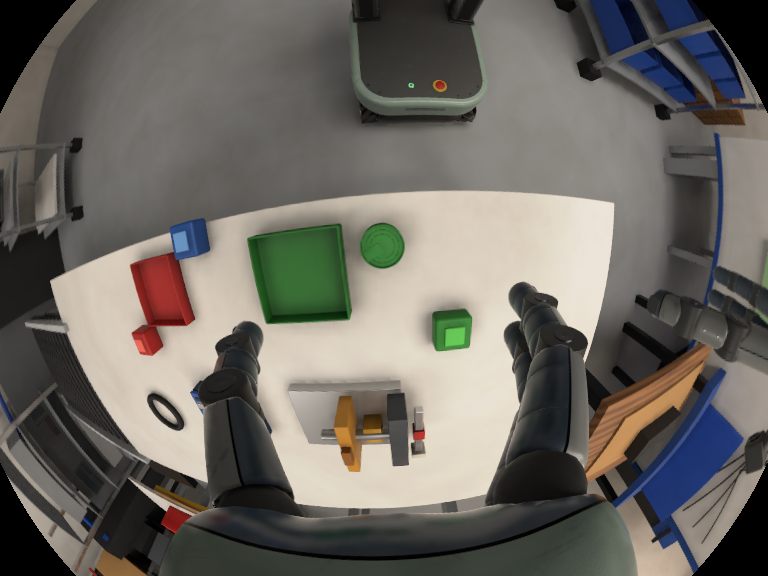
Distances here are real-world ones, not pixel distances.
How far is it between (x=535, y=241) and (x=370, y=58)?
805 mm

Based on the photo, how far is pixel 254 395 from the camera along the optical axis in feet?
0.262

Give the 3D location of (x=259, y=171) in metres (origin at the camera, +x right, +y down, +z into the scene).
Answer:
(-0.561, -0.525, 0.968)

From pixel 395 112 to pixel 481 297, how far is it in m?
0.743

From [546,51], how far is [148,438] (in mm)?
2581

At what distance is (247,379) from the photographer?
0.077 meters

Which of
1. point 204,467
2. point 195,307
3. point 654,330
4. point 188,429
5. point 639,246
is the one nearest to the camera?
point 195,307

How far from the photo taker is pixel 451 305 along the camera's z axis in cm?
37.2

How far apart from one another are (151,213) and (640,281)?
10.629 ft

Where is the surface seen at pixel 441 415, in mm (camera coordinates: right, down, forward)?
(114, 253, 452)

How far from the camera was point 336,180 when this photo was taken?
998 millimetres

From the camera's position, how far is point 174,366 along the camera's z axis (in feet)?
1.366

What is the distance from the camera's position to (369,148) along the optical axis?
954 mm

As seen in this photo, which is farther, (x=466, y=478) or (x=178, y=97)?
(x=178, y=97)

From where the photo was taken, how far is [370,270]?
35.2cm

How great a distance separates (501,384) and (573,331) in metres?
0.432

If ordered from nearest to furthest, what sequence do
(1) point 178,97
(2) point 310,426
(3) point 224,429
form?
(3) point 224,429 → (2) point 310,426 → (1) point 178,97

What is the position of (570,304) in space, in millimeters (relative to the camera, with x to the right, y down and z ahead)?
(340, 30, 376)

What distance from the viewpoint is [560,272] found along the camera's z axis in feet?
1.168

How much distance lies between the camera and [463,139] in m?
0.939

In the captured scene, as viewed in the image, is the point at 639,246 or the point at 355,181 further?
the point at 639,246

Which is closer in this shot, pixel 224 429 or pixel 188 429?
pixel 224 429

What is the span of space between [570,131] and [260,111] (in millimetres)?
1533
